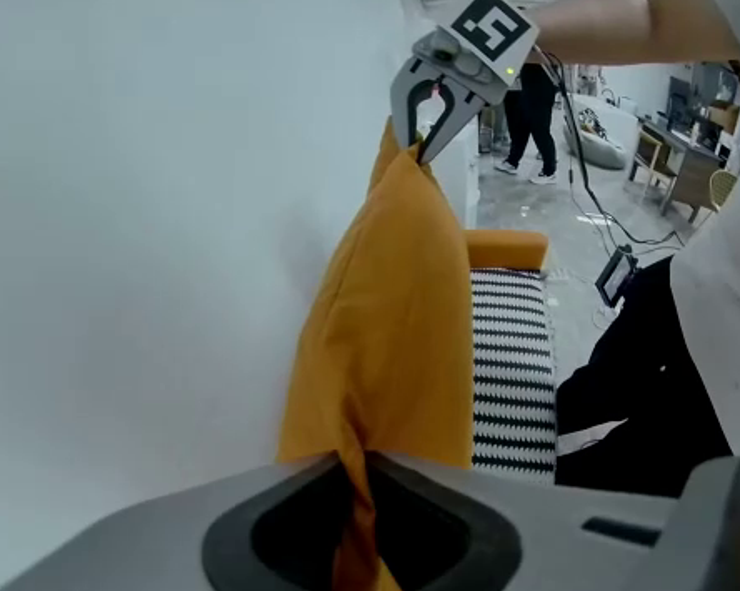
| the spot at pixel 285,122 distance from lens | 45.0cm |
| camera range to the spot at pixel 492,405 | 70.0cm |
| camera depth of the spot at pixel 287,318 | 48.2cm |
